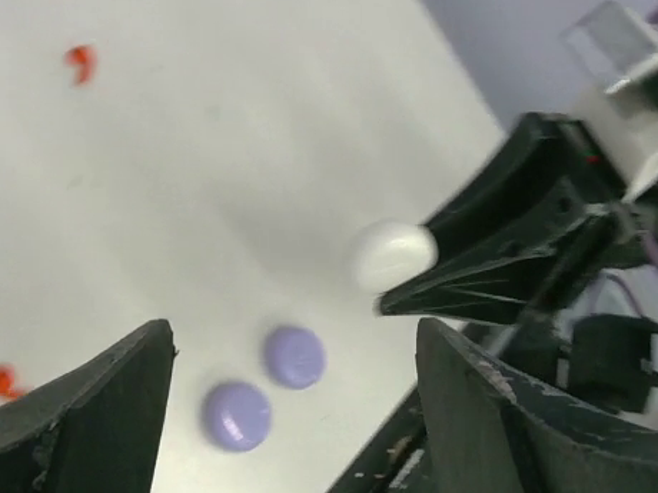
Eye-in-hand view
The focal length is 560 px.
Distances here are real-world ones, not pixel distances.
Euclidean distance point 193,402 to point 489,307:
0.22 m.
point 385,462 → point 651,56 length:
0.38 m.
point 651,56 depth value:
0.21 m.
point 338,487 vs point 103,412 nearer:
Point 103,412.
depth to point 193,402:
0.40 m.
which farther point 87,452 vs point 489,307:
Point 489,307.
